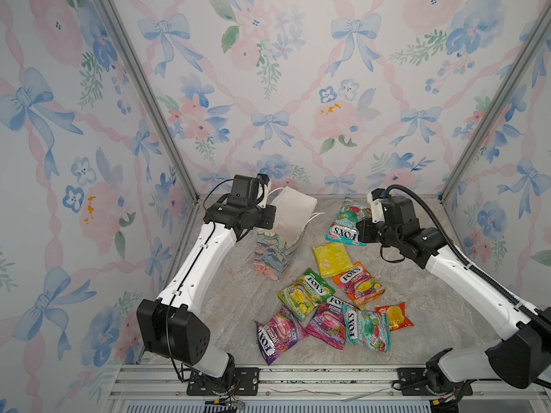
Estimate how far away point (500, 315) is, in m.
0.438
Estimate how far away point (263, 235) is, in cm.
76.1
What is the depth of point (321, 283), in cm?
94.2
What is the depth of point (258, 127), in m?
1.011
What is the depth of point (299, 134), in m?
1.036
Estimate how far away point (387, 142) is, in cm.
105.4
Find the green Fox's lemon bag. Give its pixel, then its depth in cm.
(301, 298), 88.3 cm
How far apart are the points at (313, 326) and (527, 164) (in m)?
0.840
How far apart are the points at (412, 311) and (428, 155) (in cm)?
64.1
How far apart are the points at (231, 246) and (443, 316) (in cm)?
75.8
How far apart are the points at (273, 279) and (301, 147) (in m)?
0.539
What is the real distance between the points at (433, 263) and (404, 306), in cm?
42.6
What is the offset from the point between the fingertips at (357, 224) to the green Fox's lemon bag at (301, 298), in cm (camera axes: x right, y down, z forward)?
-17.2, 25.1, 7.9
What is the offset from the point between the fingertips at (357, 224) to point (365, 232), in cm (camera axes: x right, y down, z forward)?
0.1, 1.9, -10.6
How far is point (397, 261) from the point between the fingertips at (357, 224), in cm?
17.9
